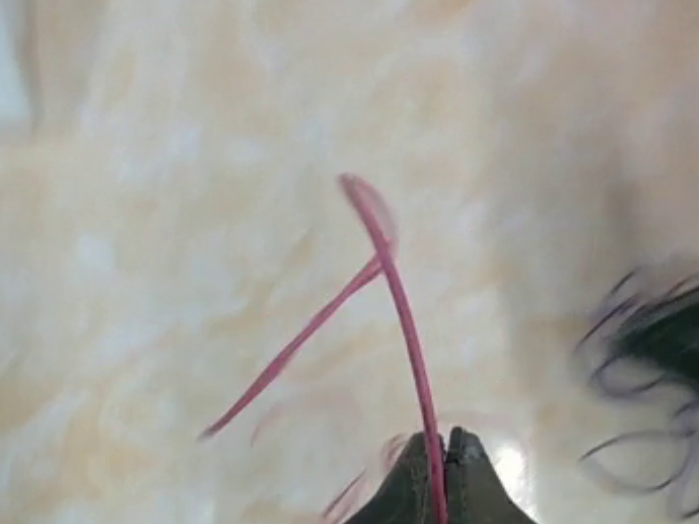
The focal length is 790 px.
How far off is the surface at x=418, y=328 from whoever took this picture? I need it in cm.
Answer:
~40.5 cm
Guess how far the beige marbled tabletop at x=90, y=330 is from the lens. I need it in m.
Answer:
~0.382 m
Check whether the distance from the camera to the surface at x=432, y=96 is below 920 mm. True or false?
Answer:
True
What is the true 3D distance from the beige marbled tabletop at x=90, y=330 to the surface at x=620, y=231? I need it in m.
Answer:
~0.283 m
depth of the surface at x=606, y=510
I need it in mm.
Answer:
~391 mm
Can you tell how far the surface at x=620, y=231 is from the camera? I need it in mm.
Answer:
~437 mm
